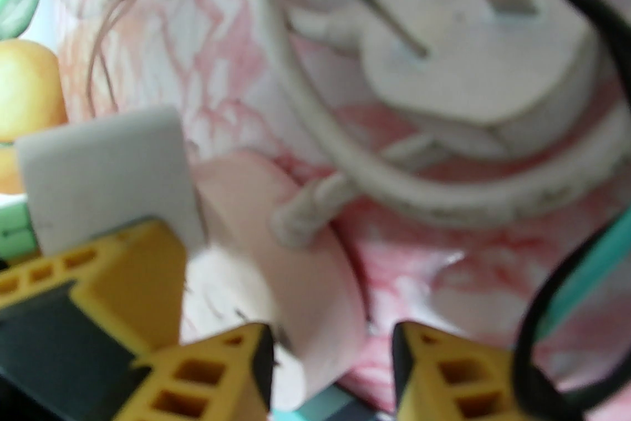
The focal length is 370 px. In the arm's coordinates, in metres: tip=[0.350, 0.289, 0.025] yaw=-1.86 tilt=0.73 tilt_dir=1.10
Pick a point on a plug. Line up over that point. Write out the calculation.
Plug: at (105, 174)
Going straight down, the gripper lands at: (390, 301)
Gap right in the picture: about -0.049 m
Gap up in the picture: about 0.047 m
Picture right, in the arm's axes = (cos(yaw), sin(yaw)) = (cos(-1.86), sin(-1.86)) = (-0.285, -0.958)
Picture up, in the arm's axes = (-sin(yaw), cos(yaw)) = (0.958, -0.285)
Move = gap right * picture right + gap up * picture up = -0.049 * (-0.285, -0.958) + 0.047 * (0.958, -0.285) = (0.059, 0.034) m
Target = tip + move = (0.350, 0.289) + (0.059, 0.034) = (0.409, 0.323) m
Length of the move = sqrt(0.059^2 + 0.034^2) = 0.068 m
Lined up before the move (within 0.02 m)? 0.068 >= 0.02, so no
